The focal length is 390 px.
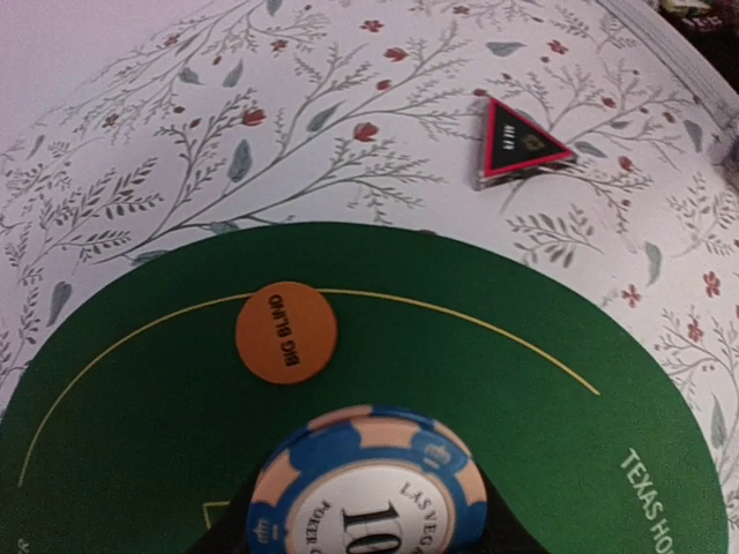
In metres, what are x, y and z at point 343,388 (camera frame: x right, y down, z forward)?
(-0.010, 0.052, 0.171)

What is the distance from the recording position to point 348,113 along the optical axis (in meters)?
0.225

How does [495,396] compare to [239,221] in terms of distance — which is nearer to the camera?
[495,396]

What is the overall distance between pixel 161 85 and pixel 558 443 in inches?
13.57

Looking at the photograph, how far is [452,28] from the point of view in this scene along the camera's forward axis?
25.0 centimetres

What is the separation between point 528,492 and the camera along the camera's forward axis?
149 millimetres

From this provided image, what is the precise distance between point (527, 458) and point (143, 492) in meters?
0.188

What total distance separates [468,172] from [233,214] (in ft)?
0.428

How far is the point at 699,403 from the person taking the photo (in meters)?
0.154

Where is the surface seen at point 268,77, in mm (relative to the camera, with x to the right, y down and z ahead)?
(-67, -132, 241)

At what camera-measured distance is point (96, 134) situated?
0.792 ft

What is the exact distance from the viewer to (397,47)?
0.801ft

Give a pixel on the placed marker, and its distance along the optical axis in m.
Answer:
(519, 140), 0.201 m

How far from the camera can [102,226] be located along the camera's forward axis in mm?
212

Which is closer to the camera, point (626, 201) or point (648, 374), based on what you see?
point (648, 374)

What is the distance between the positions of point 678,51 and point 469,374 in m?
0.312

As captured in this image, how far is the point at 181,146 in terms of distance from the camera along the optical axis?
22.8 cm

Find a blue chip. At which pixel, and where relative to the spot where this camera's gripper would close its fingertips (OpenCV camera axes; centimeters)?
[364,489], offset (-0.1, -1.9, -4.1)
